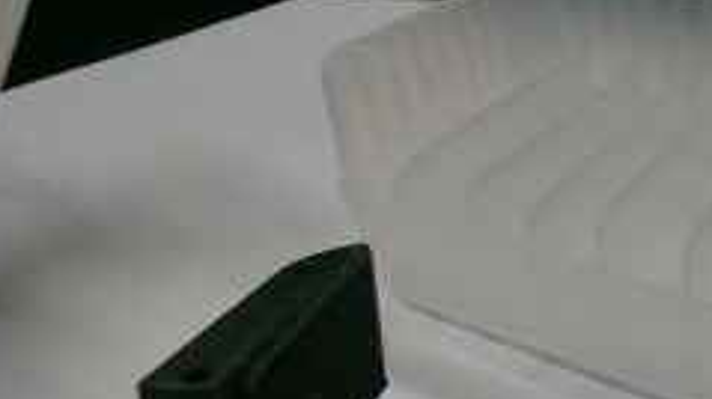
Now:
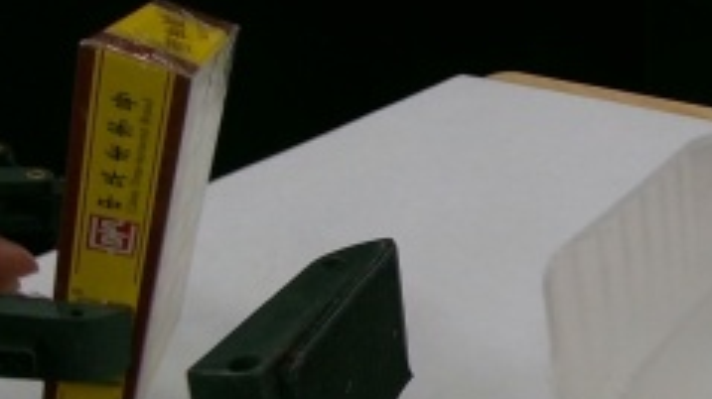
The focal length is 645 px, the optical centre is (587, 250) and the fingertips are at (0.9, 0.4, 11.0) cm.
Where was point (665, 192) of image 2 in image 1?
[464, 20]
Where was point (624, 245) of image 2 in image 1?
[417, 58]
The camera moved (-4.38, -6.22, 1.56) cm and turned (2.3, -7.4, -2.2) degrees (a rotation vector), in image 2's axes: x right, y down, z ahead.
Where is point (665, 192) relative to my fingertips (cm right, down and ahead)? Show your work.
Match in image 1: (464, 20)
Lens distortion: small
Corrected for the turn = (464, 20) rotated by (-2.3, 7.4, 2.2) degrees = (558, 49)
Disparity in y = 49 - 192 = -143 px
Pixels from centre = 49 - 250 = -201 px
Depth = (focal length × move down - pixels from centre × move ahead) / disparity = (645 × (-6.22) - (-201) × 1.56) / (-143) = (-4011.9 - (-313.56)) / (-143) = -3698.34 / (-143) = 25.9 cm
Right of the camera = (x - centre x) × depth / focal length = (665 - 587) × 25.9 / 645 = 3.1 cm
Down from the camera = (y - centre y) × depth / focal length = (192 - 250) × 25.9 / 645 = -2.3 cm
From the fingertips = (right, down, depth) - fingertips = (3.1, -2.3, 25.9) - (0.9, 0.4, 11.0) = (2.2, -2.7, 14.9) cm
Between the fingers? no
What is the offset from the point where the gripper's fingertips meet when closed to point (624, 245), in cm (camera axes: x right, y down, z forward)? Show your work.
Match in image 1: (417, 58)
Lens distortion: small
Corrected for the turn = (417, 58) rotated by (-2.3, 7.4, 2.2) degrees = (512, 86)
Disparity in y = 86 - 245 = -159 px
Pixels from centre = 86 - 250 = -164 px
Depth = (focal length × move down - pixels from centre × move ahead) / disparity = (645 × (-6.22) - (-164) × 1.56) / (-159) = (-4011.9 - (-255.84)) / (-159) = -3756.06 / (-159) = 23.6 cm
Right of the camera = (x - centre x) × depth / focal length = (624 - 587) × 23.6 / 645 = 1.4 cm
Down from the camera = (y - centre y) × depth / focal length = (245 - 250) × 23.6 / 645 = -0.2 cm
From the fingertips = (right, down, depth) - fingertips = (1.4, -0.2, 23.6) - (0.9, 0.4, 11.0) = (0.5, -0.6, 12.6) cm
Between the fingers? no
